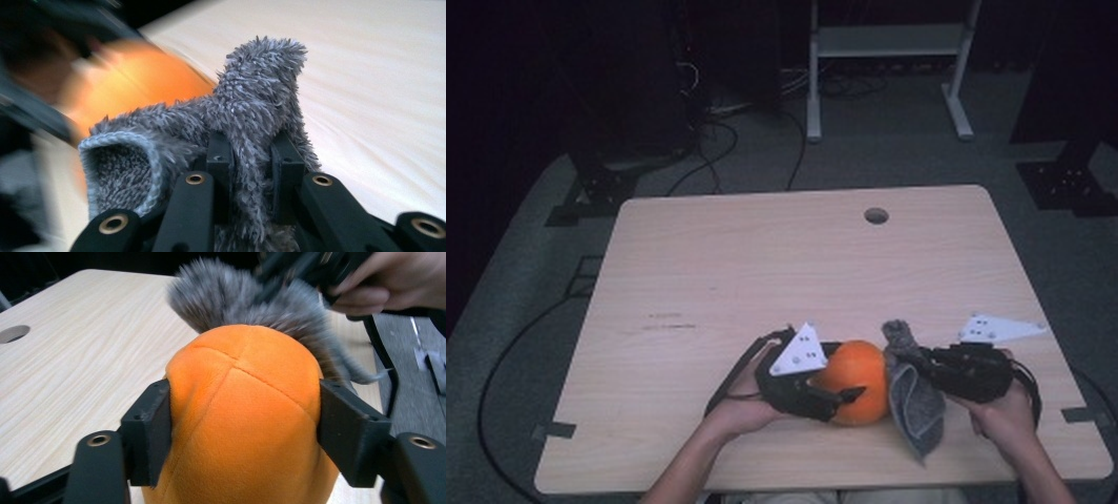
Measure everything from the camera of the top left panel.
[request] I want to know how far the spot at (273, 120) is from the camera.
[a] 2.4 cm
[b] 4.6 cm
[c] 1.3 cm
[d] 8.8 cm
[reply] [d] 8.8 cm
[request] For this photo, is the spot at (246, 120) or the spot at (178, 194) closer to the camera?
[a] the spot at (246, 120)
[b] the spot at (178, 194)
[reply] [b] the spot at (178, 194)
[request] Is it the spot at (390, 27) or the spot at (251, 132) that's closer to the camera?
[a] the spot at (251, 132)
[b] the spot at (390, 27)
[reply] [a] the spot at (251, 132)
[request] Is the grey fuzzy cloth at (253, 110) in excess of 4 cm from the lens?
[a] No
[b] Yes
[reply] [b] Yes
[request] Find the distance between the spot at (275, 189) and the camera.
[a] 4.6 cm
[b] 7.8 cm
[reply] [b] 7.8 cm
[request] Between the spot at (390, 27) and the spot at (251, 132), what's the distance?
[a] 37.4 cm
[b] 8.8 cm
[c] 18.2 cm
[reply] [a] 37.4 cm
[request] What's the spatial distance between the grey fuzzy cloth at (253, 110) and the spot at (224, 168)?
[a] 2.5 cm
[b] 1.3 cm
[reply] [a] 2.5 cm
